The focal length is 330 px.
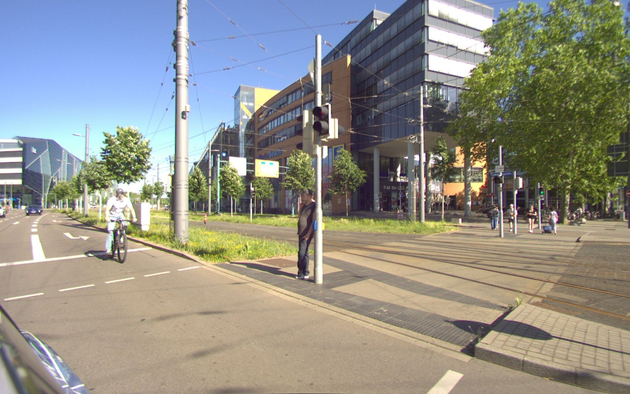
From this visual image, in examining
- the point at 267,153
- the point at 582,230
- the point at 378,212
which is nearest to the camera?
the point at 582,230

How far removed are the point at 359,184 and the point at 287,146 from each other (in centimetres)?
2497

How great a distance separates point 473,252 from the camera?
459 inches

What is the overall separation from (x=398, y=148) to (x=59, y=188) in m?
63.6

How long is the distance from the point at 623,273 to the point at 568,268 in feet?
3.48

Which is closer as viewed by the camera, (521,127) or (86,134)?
(521,127)

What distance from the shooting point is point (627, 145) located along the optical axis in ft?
86.4

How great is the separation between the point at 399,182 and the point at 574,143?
1259 inches

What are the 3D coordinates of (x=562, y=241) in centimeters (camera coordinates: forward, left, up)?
(1499, -1158, -204)

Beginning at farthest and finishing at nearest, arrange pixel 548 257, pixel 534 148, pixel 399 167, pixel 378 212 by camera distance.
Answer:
pixel 399 167 > pixel 378 212 > pixel 534 148 > pixel 548 257

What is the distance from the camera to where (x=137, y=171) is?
1950 centimetres

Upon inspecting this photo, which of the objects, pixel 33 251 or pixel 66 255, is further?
pixel 33 251

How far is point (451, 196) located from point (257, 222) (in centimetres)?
5565

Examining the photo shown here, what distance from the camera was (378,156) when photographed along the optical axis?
156 ft

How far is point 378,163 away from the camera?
47521 millimetres

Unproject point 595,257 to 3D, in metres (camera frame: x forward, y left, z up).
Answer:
(10.25, -8.93, -1.88)

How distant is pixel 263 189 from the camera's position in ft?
175

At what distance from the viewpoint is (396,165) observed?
191ft

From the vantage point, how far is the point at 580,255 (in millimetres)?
11052

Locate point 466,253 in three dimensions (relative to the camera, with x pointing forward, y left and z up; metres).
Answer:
(11.19, -5.35, -1.93)

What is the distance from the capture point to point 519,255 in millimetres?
10791

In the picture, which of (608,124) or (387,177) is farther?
(387,177)

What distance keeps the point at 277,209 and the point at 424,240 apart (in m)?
51.1
